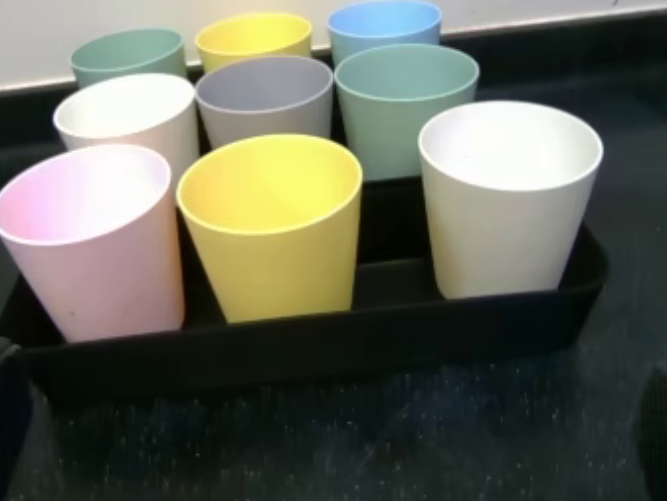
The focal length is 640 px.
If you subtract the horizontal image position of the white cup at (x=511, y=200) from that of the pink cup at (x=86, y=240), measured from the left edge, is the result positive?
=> no
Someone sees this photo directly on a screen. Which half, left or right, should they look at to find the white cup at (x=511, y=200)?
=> right
